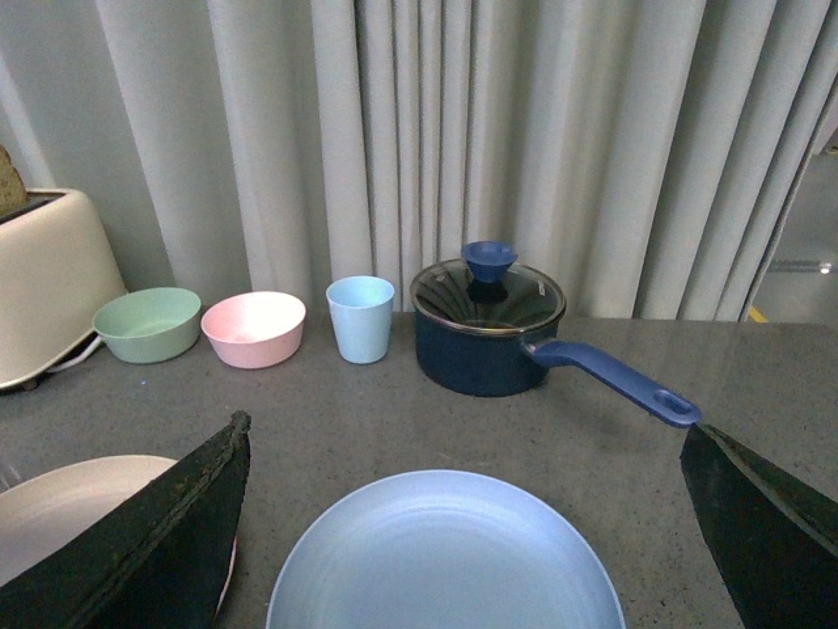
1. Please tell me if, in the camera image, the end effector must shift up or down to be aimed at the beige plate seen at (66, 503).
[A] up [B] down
B
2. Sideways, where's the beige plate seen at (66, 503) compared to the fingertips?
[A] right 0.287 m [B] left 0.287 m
B
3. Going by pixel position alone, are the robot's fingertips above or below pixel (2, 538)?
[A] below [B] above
B
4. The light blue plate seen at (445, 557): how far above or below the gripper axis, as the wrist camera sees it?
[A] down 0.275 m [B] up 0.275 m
A
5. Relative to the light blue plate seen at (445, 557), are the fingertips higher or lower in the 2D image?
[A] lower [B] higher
B
